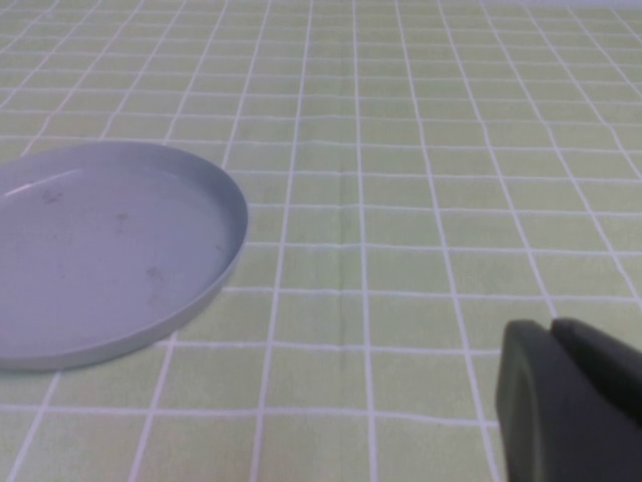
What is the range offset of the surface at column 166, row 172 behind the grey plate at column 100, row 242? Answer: 56 mm.
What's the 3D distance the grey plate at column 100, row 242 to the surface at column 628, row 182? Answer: 367 mm.
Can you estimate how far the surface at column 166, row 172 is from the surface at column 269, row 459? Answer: 233 mm.
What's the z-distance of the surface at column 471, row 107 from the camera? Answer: 533 mm.
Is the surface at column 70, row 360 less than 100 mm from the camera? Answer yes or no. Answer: No.
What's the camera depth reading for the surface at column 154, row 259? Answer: 354 mm.
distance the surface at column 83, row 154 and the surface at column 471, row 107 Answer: 324 mm.
